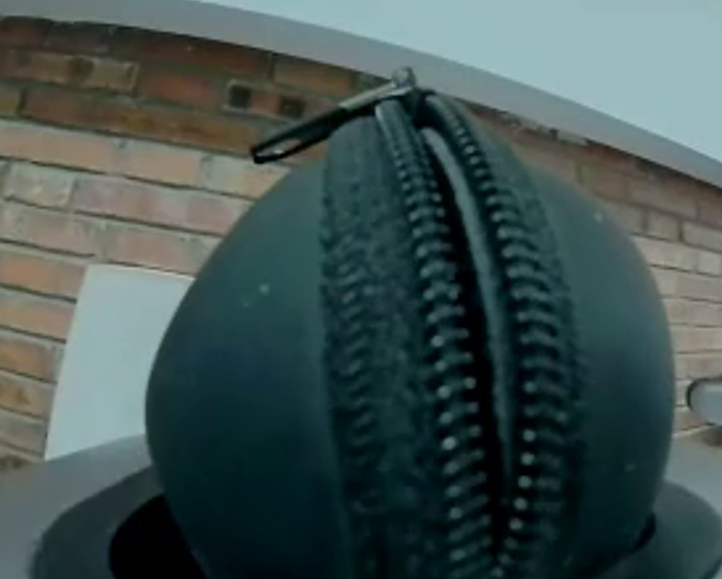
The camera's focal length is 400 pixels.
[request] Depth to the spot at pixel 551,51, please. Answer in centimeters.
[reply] roughly 45 cm
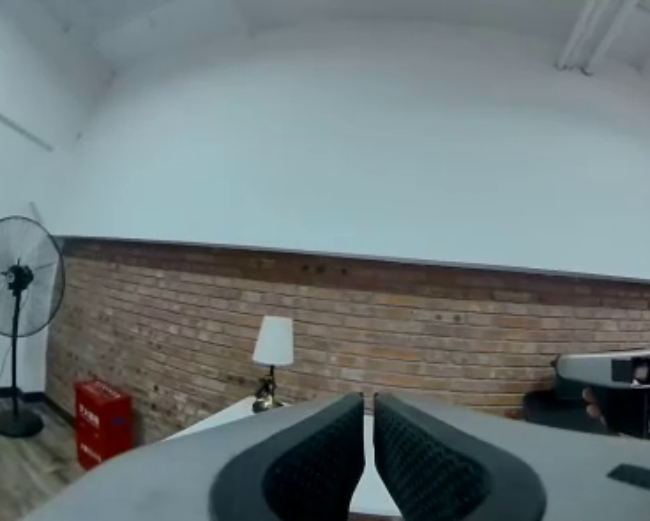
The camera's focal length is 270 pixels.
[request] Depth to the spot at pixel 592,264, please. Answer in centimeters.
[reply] roughly 84 cm
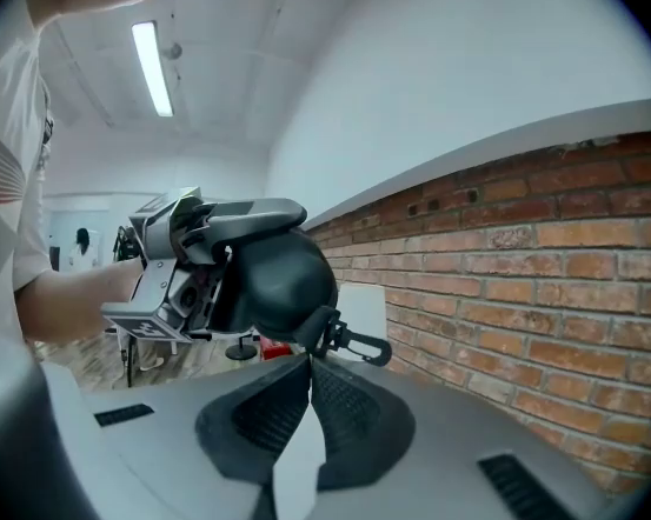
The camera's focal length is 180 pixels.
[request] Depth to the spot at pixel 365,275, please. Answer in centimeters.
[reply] roughly 73 cm
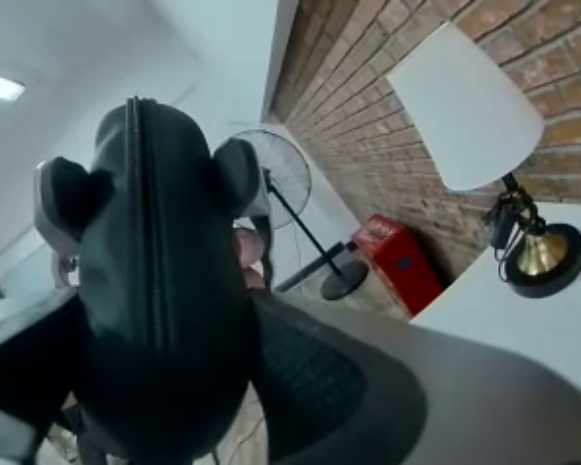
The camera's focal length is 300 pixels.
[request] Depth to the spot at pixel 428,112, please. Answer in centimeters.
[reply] roughly 37 cm
